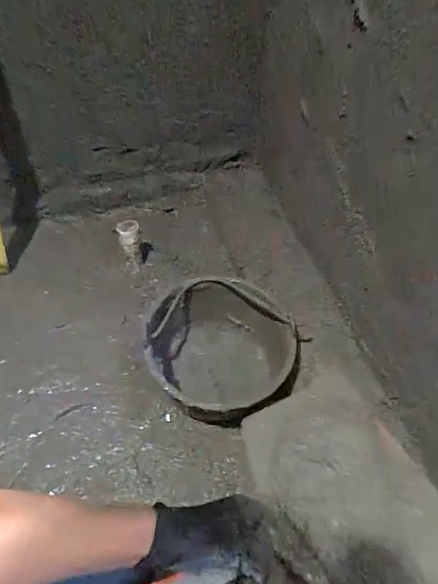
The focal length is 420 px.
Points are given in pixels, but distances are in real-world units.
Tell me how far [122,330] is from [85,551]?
58.6cm

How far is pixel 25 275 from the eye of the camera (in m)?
1.030

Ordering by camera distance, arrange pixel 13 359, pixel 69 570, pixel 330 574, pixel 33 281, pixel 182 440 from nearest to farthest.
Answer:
pixel 69 570 → pixel 330 574 → pixel 182 440 → pixel 13 359 → pixel 33 281

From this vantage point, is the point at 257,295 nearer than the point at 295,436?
No

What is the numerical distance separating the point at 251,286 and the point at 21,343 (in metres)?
0.518

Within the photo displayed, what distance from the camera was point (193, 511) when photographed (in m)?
0.426

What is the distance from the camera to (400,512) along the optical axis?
41.1cm

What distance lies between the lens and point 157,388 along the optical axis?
833 mm

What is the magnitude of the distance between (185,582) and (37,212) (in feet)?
3.023

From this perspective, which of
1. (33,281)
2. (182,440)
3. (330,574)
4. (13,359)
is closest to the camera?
(330,574)

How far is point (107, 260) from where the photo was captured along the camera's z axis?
3.459ft

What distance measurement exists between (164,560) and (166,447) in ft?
1.220

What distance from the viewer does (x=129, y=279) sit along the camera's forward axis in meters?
1.029

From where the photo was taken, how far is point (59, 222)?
1.071 meters

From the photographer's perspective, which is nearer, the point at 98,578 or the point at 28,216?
the point at 98,578

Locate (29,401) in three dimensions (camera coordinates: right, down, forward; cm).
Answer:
(-37.7, 21.8, 82.6)

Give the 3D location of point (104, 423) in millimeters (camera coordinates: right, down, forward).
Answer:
(-221, 253, 801)

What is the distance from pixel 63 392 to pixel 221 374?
32.3 centimetres

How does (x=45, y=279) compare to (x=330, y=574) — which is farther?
(x=45, y=279)

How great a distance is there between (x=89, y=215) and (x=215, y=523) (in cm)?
84.1

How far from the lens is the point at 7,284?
101.4cm

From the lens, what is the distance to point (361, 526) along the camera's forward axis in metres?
0.413

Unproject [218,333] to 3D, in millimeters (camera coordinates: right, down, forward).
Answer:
(-1, 91, 905)
